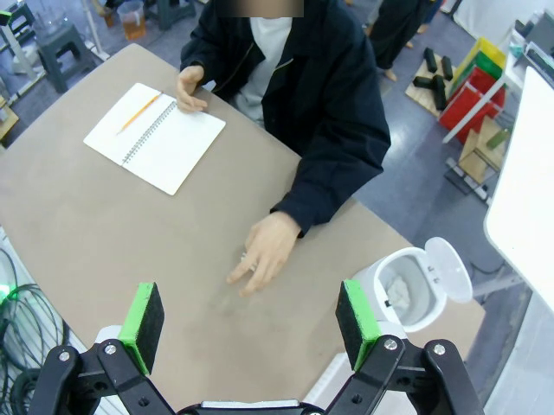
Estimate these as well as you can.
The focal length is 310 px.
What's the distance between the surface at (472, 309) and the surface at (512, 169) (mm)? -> 494
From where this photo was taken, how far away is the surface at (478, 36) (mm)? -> 2620
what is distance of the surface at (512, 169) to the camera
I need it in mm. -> 790
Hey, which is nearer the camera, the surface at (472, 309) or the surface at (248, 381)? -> surface at (248, 381)
